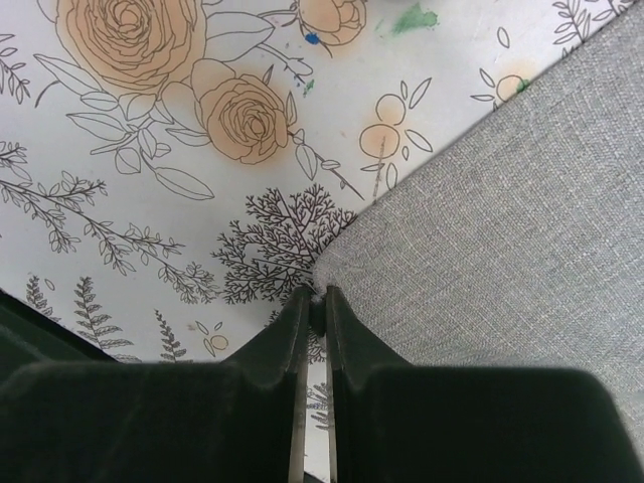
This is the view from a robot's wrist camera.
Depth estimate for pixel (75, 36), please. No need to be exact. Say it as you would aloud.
eleven centimetres
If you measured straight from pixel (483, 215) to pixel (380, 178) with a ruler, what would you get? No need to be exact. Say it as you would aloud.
four centimetres
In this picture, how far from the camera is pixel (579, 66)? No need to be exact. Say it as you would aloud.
twelve centimetres
